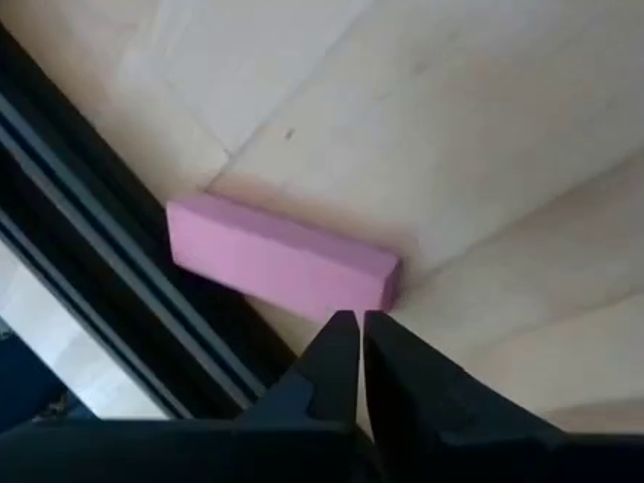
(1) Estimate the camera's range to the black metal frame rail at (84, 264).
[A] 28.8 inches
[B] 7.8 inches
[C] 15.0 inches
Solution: [B] 7.8 inches
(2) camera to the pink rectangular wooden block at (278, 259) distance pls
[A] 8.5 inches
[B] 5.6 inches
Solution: [B] 5.6 inches
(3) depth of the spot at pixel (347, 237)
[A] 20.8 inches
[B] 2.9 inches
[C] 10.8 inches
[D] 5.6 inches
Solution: [D] 5.6 inches
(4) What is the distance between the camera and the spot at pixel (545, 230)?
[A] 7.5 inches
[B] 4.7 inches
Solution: [B] 4.7 inches
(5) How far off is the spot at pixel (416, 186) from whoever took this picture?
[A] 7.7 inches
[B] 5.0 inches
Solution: [B] 5.0 inches
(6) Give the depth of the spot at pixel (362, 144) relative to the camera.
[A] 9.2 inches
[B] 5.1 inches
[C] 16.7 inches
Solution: [B] 5.1 inches
